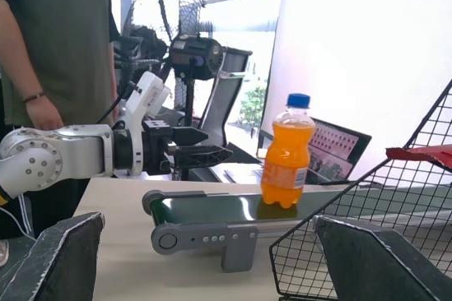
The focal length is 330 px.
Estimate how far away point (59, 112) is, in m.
0.96
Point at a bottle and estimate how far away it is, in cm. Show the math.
Position in the image: (284, 154)
Endpoints: (277, 204), (302, 94)
Size in pixels = sqrt((302 - 277)**2 + (204 - 94)**2) = 113 px
Actual size ~ 15.6 cm
Distance from the camera = focal length * actual size / size in pixels = 330 * 15.6 / 113 = 45.6 cm
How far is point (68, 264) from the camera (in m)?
0.07
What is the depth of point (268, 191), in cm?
46.7
